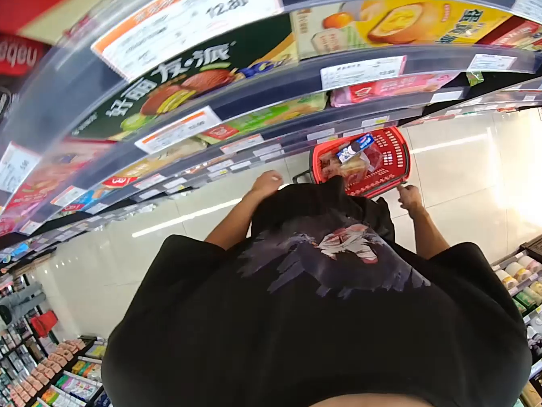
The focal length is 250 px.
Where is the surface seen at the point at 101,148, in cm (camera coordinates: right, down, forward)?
(-21.7, -7.3, 25.6)

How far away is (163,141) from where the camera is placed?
0.953ft

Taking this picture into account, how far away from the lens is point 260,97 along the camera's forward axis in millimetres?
270

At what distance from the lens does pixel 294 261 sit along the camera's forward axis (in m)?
0.25

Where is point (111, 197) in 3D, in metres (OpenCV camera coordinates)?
(-0.462, -0.024, 0.608)

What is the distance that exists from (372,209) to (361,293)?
1.156 feet

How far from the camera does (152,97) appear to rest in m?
0.20

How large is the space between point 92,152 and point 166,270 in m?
0.19

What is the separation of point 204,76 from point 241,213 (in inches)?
13.96

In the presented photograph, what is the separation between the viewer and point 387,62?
0.22 metres

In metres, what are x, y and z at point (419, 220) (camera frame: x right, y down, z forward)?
(0.356, 0.037, 0.517)

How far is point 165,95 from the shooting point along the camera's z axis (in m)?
0.20

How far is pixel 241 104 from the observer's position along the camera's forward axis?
272 millimetres

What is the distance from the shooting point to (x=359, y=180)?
1.25 m

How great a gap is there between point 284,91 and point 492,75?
1.681 feet

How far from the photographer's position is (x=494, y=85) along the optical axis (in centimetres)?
33.4
